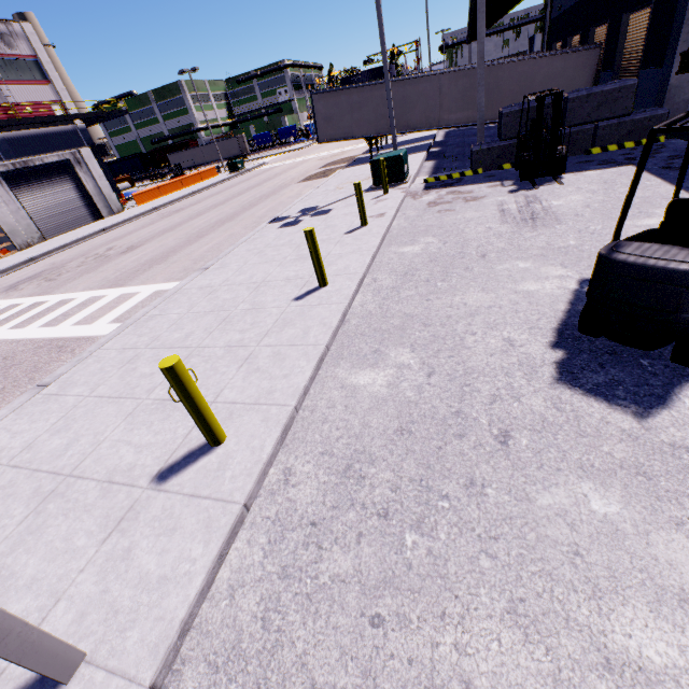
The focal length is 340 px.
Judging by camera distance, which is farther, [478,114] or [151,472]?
[478,114]

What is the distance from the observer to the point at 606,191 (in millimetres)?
8586

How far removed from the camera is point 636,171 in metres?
3.42

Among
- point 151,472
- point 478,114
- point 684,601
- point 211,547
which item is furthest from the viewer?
point 478,114

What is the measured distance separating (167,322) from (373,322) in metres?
4.54

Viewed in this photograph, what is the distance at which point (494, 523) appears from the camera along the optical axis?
2809 mm

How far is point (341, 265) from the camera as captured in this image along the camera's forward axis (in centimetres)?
791

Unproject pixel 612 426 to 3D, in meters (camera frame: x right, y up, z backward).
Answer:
(2.56, -0.79, -3.29)

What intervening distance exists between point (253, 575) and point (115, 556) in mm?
1349

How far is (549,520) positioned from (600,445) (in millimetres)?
961

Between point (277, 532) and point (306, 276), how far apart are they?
5.73 meters

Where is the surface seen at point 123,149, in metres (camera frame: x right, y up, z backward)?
(-51.21, 45.23, -79.75)

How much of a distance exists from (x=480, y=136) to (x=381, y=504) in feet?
49.2

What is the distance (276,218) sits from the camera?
13664mm

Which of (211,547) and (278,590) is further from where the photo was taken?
(211,547)

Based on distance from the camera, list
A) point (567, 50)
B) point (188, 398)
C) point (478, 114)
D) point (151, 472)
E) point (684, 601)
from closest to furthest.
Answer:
point (684, 601) < point (188, 398) < point (151, 472) < point (478, 114) < point (567, 50)

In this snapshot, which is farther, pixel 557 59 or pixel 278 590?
pixel 557 59

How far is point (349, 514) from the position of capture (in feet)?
10.3

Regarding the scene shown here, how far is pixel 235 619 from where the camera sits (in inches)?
104

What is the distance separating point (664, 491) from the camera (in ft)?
8.97

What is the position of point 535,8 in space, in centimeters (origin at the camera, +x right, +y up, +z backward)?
(3247, 5716, -5853)

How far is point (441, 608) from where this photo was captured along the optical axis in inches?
95.5

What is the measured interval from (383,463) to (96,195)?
33.5 metres
